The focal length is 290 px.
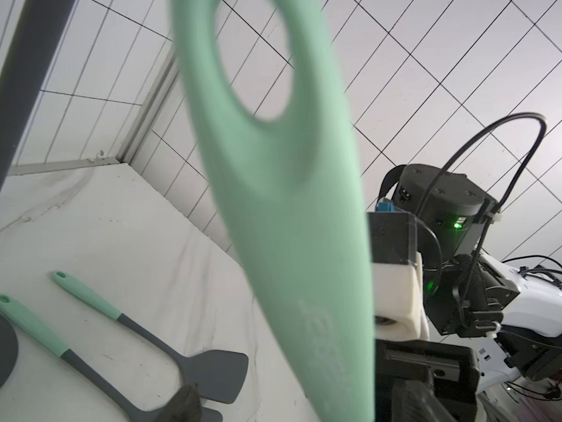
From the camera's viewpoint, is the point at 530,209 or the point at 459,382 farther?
the point at 530,209

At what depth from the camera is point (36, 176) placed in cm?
55.6

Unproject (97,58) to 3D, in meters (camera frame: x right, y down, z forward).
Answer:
(-0.321, -0.250, 0.555)

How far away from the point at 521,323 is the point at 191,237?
63.4cm

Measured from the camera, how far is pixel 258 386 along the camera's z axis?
517mm

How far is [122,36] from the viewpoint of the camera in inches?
22.26

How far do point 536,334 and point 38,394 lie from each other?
0.570m

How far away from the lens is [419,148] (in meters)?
0.619

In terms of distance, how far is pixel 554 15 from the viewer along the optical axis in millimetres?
526

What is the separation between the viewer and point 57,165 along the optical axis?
0.625 metres

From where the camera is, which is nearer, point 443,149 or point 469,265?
point 469,265

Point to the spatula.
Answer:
(299,237)

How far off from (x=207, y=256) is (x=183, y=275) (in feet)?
0.328

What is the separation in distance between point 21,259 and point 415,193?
511mm

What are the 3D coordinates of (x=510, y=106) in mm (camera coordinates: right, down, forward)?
(453, -193, 568)

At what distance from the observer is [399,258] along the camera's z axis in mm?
112

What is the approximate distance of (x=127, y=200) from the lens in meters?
0.667

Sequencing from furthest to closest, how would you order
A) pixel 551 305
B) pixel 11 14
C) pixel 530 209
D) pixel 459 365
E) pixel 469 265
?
1. pixel 530 209
2. pixel 11 14
3. pixel 551 305
4. pixel 469 265
5. pixel 459 365
